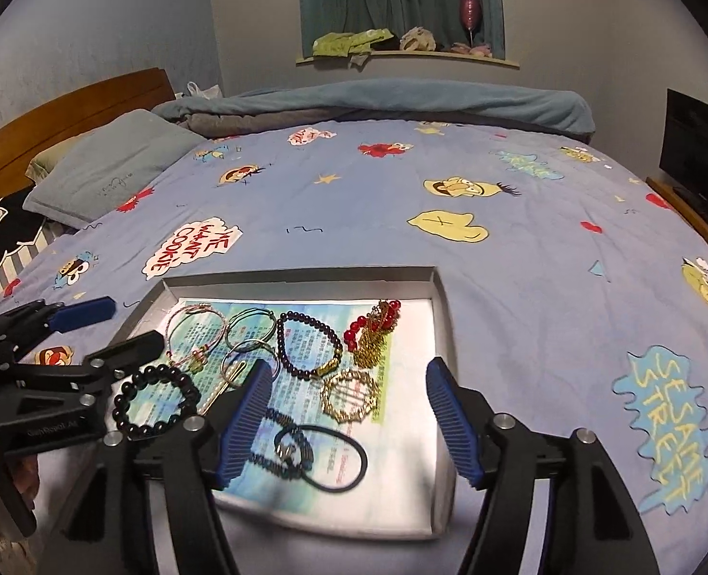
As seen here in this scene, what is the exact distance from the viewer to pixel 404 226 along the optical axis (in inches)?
13.90

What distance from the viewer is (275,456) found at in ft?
0.53

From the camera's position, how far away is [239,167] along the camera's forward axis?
2.152 ft

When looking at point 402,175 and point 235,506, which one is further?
point 402,175

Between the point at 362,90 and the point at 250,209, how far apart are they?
0.76 meters

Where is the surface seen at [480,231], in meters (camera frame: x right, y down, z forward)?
(0.152, -0.067, 0.329)

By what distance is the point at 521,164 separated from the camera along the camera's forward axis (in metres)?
0.52

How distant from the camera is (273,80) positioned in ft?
5.89

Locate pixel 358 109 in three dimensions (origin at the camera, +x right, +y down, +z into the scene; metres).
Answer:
(0.020, -0.645, 0.933)

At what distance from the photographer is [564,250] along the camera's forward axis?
0.29 meters

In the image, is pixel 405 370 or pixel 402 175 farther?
pixel 402 175

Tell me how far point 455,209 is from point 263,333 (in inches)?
11.52

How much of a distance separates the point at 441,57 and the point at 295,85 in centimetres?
109.1

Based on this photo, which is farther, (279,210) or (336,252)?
(279,210)

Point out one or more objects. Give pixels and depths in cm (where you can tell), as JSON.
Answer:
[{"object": "grey pillow", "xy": [104, 163]}, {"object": "gold round brooch", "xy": [350, 394], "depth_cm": 19.0}, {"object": "black hair tie", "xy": [336, 452]}, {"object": "shallow grey box", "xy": [439, 322], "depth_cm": 21.0}, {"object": "wooden headboard", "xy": [61, 106]}, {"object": "black bead bracelet", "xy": [154, 400]}]

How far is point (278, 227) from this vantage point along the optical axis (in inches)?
15.45

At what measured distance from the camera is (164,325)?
0.27 meters

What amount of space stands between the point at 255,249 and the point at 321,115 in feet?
2.71
